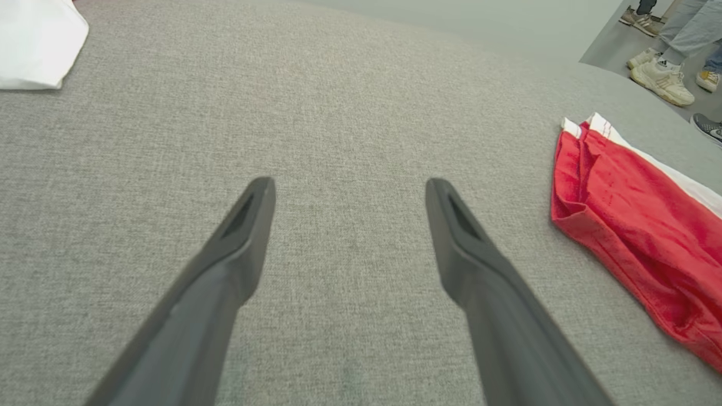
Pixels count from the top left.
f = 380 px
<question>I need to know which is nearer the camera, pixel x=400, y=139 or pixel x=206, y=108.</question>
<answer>Pretty sure it's pixel x=206, y=108.</answer>
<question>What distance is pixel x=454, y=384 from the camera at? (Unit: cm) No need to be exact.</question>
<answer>18 centimeters.</answer>
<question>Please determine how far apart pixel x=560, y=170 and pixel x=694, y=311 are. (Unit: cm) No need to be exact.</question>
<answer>approx 11 centimeters</answer>
